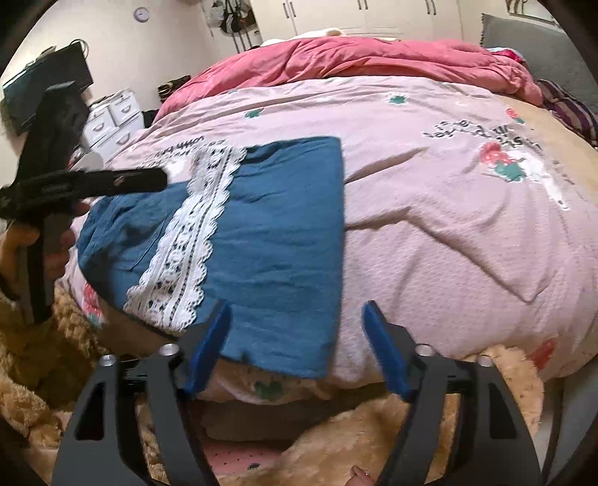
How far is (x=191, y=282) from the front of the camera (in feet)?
0.55

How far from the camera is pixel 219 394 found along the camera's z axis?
0.17 metres

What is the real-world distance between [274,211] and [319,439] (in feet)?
0.67

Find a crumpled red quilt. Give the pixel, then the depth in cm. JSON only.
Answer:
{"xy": [355, 56], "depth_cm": 60.0}

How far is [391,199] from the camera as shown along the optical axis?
18.0 cm

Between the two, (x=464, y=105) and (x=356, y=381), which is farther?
(x=464, y=105)

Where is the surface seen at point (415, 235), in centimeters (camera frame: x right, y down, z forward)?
(8.8, -0.8, 15.5)

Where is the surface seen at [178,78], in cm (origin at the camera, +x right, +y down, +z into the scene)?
(-139.5, -196.0, 186.8)

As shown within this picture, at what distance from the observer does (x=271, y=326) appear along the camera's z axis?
0.470 feet

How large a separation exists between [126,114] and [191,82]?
82.3 centimetres

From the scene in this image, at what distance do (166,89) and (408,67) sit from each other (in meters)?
2.27

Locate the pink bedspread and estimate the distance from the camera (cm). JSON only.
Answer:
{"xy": [448, 224], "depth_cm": 15.1}

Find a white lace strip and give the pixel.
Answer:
[186,243]

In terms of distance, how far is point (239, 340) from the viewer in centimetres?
14.3

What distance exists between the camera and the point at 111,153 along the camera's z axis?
3.466 ft

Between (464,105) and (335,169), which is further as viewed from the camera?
(464,105)

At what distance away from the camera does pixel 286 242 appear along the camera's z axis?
16.7 centimetres

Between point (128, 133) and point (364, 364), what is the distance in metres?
1.86

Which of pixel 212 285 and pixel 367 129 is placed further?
pixel 367 129

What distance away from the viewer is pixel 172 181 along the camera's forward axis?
1.047 ft
